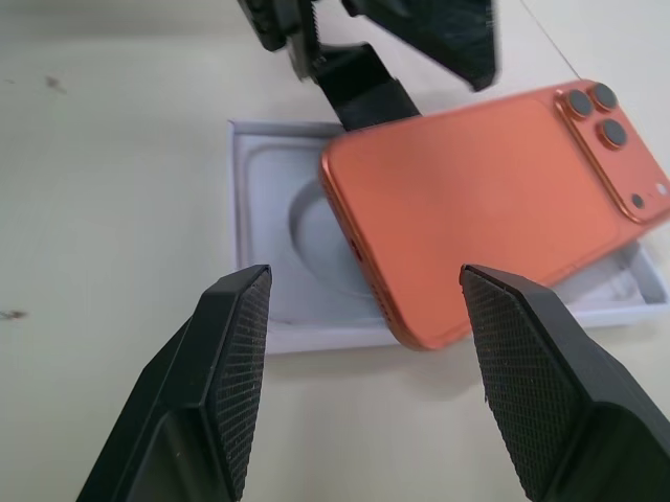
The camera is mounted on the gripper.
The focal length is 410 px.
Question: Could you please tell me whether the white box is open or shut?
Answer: Open

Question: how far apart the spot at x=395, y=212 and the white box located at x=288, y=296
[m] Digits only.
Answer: 0.049

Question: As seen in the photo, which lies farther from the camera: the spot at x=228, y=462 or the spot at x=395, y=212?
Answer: spot at x=395, y=212

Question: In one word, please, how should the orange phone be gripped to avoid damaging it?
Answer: Gently

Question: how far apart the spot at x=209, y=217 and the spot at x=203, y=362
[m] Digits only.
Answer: 0.107

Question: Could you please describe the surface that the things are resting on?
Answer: A pale, off-white flat surface

